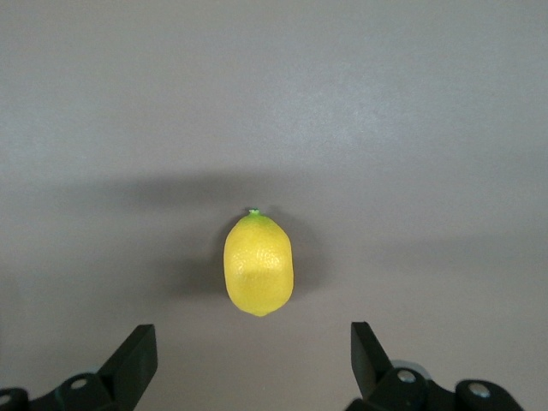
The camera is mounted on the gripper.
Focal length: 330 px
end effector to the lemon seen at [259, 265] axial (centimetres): 10.2
